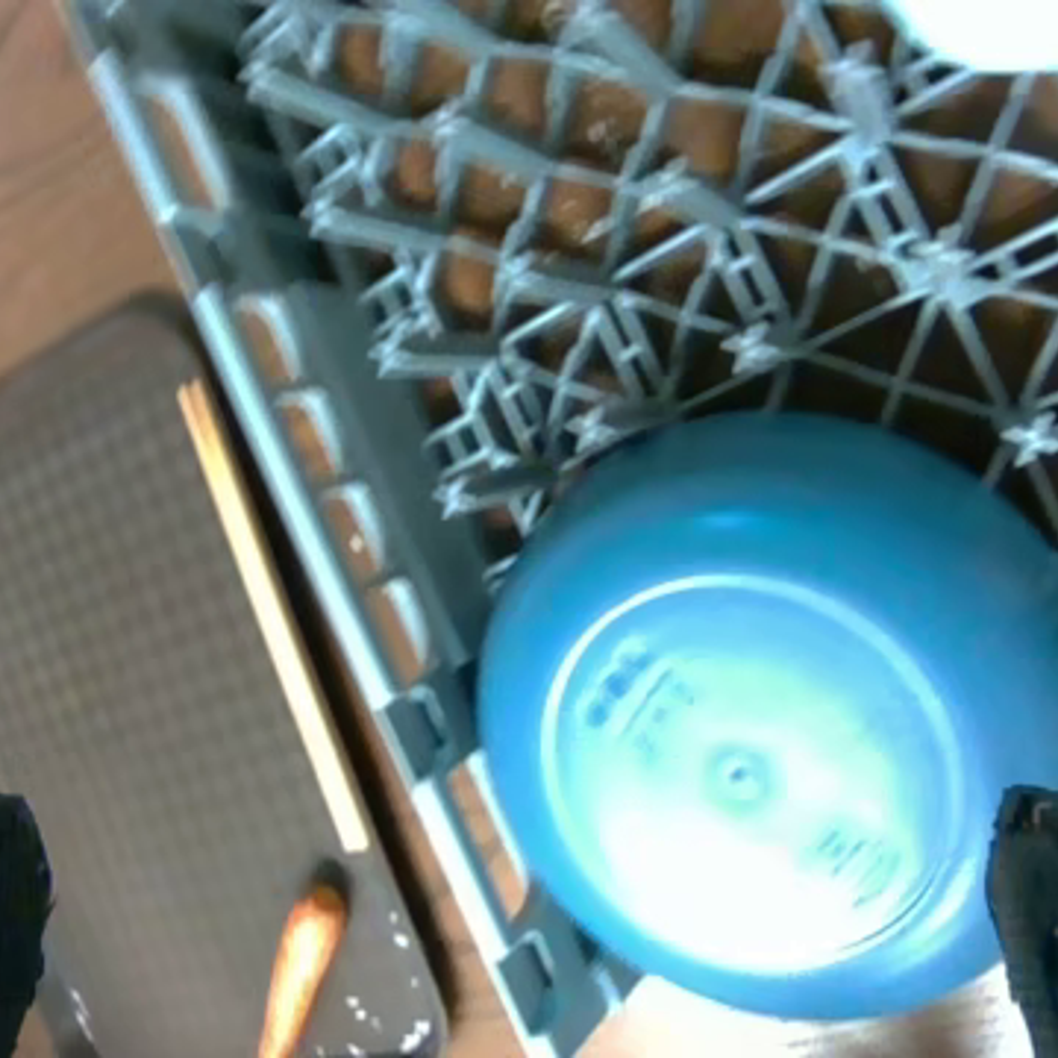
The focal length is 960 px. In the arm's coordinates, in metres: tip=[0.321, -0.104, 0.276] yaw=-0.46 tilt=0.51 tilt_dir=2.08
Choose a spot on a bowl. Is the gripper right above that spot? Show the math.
Bowl: pixel (789, 659)
Going straight down, the gripper lands at: (781, 566)
Error right in the image ≈ 0.003 m
Error up in the image ≈ -0.026 m
Image right, in the arm's axes = (cos(yaw), sin(yaw)) = (cos(-0.46), sin(-0.46)) = (0.896, -0.444)
Image up, in the arm's axes = (-sin(yaw), cos(yaw)) = (0.444, 0.896)
Move = error right * image right + error up * image up = 0.003 * (0.896, -0.444) + (-0.026) * (0.444, 0.896) = (-0.009, -0.025) m
Target = tip + move = (0.321, -0.104) + (-0.009, -0.025) = (0.312, -0.129) m
Distance to move = sqrt((-0.009)^2 + (-0.025)^2) = 0.027 m
Lined up (within 0.02 m)? 0.027 >= 0.02, so no
